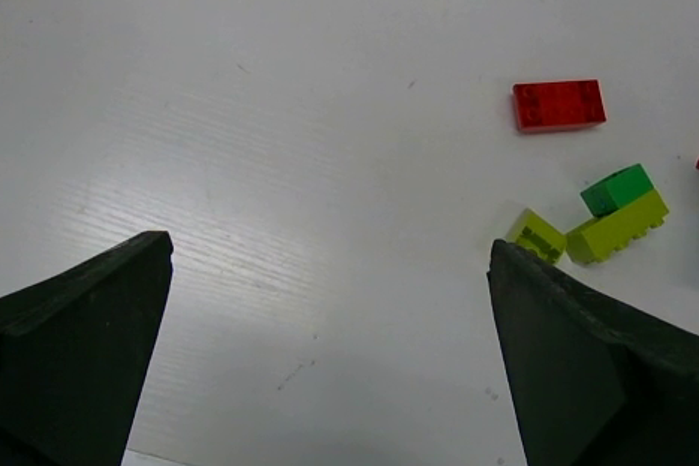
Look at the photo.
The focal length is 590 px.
Q1. If the camera image were mistakenly flipped horizontally, would the red lego near (x=557, y=104) appear to the left or right of the gripper?
A1. left

Q2. Suppose the photo fades out column by column, beginning on the left. Is the green lego near (x=627, y=185) gone before the middle of the picture?
A2. no

Q3. If arms enter from the left and right edges of the photo and the nearer arm always does the grasp, should the left arm take the green lego near (x=627, y=185)?
A3. no

Q4. Turn the image upside down: which of the yellow-green lego near (x=597, y=238) or the red lego near (x=557, y=104) would now appear higher?
A4. the yellow-green lego

